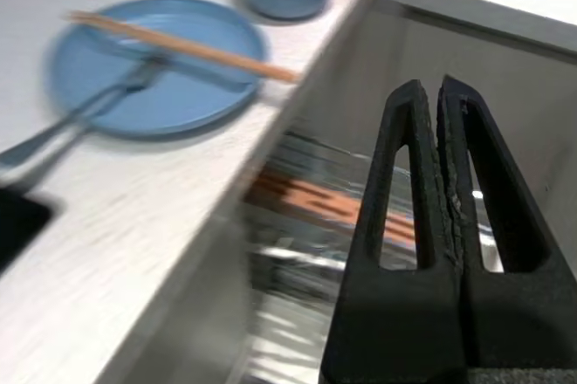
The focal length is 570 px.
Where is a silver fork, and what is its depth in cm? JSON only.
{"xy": [143, 73], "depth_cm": 55.2}
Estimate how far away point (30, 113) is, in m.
0.51
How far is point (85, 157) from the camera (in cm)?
48.5
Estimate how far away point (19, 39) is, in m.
0.58
